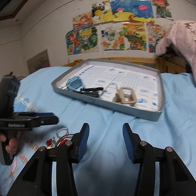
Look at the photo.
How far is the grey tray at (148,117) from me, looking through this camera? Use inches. About 6.7 inches.
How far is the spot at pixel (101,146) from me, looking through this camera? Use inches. About 5.5 inches.
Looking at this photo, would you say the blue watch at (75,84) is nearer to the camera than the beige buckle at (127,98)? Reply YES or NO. NO.
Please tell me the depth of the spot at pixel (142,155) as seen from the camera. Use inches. About 2.3 inches.
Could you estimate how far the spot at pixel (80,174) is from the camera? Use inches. About 3.8 inches.
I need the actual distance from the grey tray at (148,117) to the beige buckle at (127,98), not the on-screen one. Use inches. About 2.6 inches.
